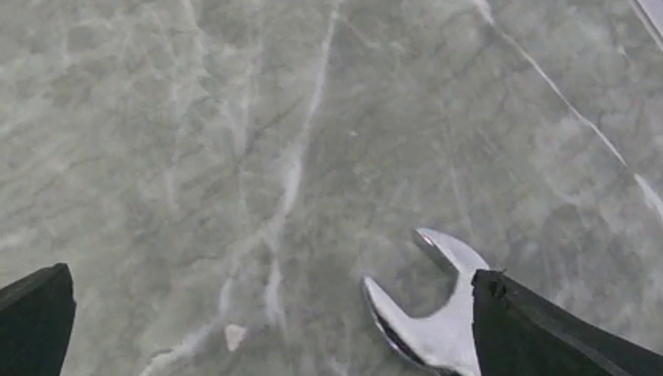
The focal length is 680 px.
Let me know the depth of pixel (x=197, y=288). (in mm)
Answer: The camera is 221 millimeters from pixel (x=197, y=288).
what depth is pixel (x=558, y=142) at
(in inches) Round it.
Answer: About 10 inches.
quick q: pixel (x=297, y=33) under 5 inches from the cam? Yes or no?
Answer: no
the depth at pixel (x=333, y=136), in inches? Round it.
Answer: 10 inches or so.
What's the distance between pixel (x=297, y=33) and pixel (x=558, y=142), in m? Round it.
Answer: Best guess: 0.11 meters.
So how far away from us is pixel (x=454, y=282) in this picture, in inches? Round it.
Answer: Roughly 9 inches.
